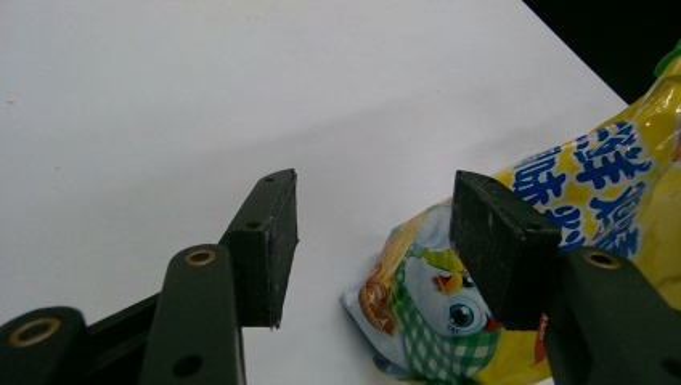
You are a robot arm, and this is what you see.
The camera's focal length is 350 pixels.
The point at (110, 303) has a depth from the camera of 6.5 inches.
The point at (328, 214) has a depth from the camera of 9.5 inches.
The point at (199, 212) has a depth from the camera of 8.1 inches.
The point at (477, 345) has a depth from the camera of 5.3 inches.
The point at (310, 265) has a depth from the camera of 8.5 inches.
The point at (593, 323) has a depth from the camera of 2.2 inches.
